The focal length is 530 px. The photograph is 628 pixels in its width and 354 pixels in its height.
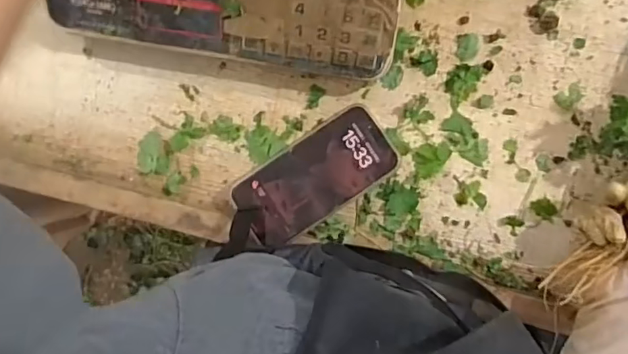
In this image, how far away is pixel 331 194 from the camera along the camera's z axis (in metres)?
0.525

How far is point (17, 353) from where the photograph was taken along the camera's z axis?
0.244 meters

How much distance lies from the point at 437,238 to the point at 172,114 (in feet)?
0.996

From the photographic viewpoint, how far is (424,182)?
54.0 cm

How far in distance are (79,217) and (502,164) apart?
99.4 cm

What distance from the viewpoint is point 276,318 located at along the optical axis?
31.6 cm

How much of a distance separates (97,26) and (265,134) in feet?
0.632

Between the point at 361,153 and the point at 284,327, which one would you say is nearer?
the point at 284,327

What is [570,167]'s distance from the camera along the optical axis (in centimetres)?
52.7

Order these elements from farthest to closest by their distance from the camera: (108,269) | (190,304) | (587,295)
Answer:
(108,269) → (587,295) → (190,304)

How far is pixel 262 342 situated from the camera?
29.5 centimetres

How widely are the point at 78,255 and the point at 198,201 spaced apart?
0.803 meters

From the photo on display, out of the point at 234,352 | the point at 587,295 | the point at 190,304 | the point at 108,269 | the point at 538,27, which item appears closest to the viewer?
the point at 234,352

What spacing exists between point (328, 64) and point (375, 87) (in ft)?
0.208

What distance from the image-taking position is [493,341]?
358 millimetres

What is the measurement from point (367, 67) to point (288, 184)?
13.5cm

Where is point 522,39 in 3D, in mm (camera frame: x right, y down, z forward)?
(206, -135, 523)

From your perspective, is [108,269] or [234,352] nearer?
[234,352]

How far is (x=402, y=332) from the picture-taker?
14.56 inches

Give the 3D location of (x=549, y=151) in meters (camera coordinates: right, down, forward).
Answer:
(0.234, -0.025, 0.527)

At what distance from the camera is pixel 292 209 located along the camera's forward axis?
1.728 feet

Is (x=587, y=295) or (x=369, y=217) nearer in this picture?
(x=587, y=295)

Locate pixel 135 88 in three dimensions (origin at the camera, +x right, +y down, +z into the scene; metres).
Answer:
(-0.190, -0.094, 0.565)
